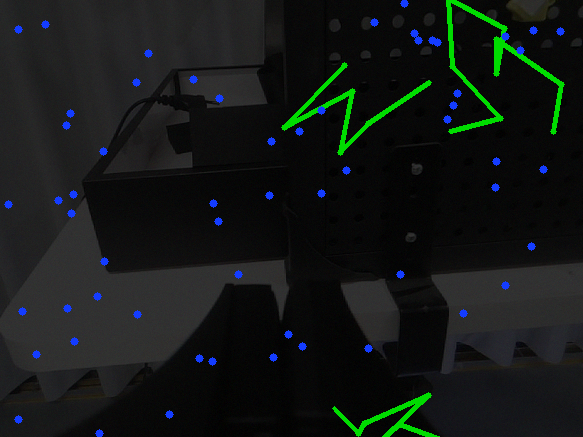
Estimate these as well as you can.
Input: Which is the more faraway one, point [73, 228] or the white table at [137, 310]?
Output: Point [73, 228].
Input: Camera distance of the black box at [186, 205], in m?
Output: 0.297 meters.
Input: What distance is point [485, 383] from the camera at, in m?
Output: 1.261 meters.
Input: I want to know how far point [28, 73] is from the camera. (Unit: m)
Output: 0.885 meters.
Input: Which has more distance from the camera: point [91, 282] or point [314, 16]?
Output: Point [91, 282].
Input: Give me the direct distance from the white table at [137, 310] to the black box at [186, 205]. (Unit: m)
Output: 0.073 meters.
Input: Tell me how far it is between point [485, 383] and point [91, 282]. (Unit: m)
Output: 1.263 meters.
